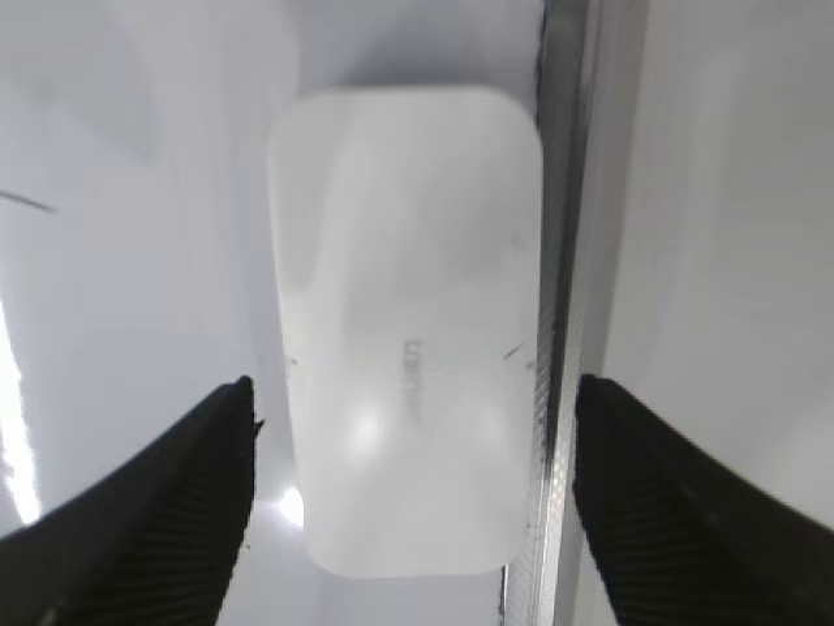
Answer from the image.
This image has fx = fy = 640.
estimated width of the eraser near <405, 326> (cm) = 5.8
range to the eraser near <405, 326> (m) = 0.147
